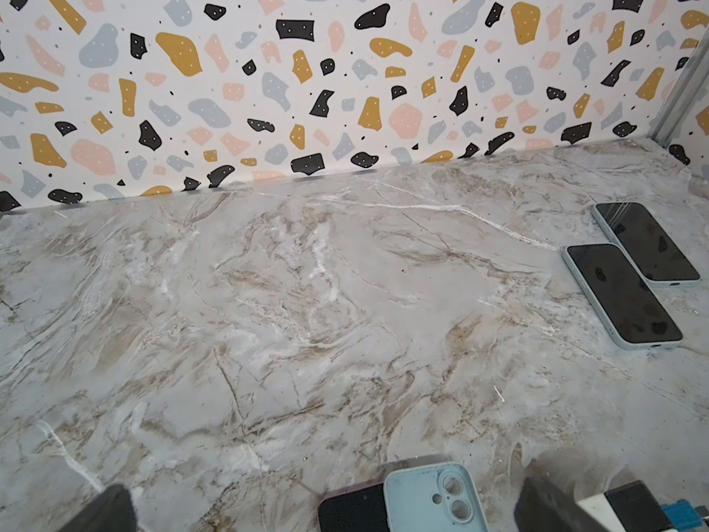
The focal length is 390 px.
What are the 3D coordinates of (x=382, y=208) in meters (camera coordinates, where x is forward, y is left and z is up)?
(0.609, -0.039, 0.080)

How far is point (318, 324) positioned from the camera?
1.502 feet

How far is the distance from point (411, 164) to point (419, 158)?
0.044 meters

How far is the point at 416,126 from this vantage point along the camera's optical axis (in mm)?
687

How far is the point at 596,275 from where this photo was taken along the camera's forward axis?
0.515m

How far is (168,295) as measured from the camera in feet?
1.565

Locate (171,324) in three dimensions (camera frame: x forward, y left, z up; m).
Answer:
(0.448, 0.219, -0.065)

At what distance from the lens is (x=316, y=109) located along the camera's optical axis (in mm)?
627

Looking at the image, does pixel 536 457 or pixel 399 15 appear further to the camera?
pixel 399 15

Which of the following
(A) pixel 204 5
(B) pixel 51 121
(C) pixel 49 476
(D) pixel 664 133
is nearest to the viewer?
(C) pixel 49 476

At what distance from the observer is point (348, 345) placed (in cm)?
44.0

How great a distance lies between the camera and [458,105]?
683mm

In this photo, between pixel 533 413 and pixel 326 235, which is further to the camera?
pixel 326 235

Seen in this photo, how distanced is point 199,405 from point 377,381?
18.5 cm

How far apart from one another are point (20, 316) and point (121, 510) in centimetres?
51.1

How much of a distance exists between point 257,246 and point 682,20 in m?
0.745

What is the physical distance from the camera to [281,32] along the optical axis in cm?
54.5

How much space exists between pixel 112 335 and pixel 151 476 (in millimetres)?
173

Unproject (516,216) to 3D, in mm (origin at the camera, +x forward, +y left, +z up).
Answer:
(607, -237, 67)

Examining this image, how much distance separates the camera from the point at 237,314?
0.461 metres

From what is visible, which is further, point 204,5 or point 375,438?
point 204,5

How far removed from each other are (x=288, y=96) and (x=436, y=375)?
17.15 inches

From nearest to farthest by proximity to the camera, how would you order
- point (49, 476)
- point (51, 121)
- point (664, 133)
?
point (49, 476), point (51, 121), point (664, 133)
